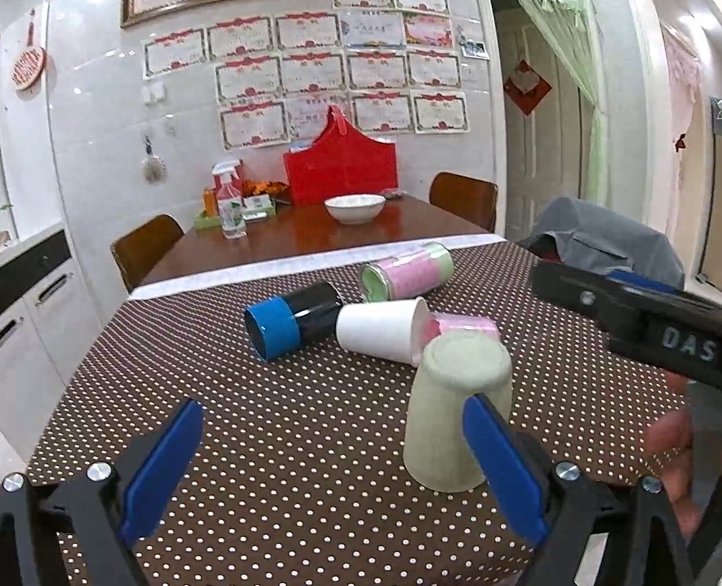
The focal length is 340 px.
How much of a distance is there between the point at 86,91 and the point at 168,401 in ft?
5.018

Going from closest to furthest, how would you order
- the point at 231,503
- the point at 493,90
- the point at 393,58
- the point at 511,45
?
the point at 231,503
the point at 393,58
the point at 493,90
the point at 511,45

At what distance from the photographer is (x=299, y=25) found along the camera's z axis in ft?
3.583

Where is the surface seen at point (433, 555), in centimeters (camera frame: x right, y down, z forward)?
(5.3, 17.2, 17.5)

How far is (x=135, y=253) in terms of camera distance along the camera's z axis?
2.668ft

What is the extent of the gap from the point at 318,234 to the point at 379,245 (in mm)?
203

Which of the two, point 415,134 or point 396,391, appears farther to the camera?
point 415,134

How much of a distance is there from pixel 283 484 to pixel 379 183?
119.1 centimetres

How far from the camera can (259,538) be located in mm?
190

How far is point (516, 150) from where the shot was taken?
222.6cm

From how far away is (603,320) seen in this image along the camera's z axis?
102mm

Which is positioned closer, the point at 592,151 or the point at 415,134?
the point at 415,134

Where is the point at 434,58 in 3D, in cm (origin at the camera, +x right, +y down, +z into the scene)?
(36.0, -106.5, 127.4)

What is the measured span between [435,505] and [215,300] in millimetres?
473

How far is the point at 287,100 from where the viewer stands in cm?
122.7

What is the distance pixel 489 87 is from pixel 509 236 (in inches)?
56.33

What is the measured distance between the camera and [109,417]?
29.2 cm

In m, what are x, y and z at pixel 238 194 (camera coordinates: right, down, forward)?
(-0.341, -0.281, 0.897)

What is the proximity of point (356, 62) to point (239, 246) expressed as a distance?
0.993 meters

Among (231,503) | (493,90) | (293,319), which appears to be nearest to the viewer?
(231,503)

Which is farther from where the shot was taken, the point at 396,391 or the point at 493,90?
the point at 493,90

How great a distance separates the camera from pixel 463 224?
866mm

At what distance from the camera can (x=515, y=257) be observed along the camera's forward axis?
0.637 meters
